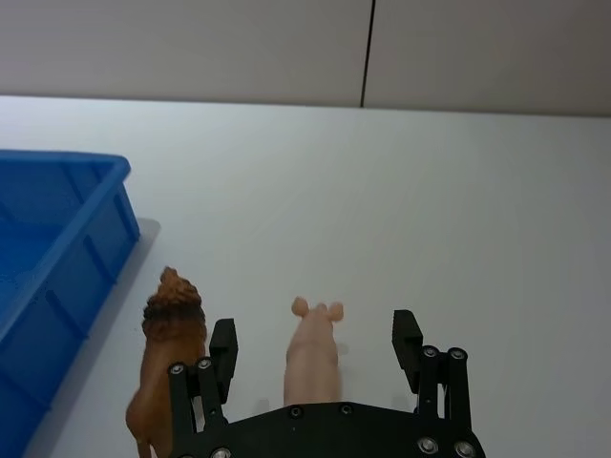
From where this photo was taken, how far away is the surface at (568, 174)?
0.407 metres

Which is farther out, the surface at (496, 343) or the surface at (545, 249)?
the surface at (545, 249)

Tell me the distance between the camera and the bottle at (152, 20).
not in the image

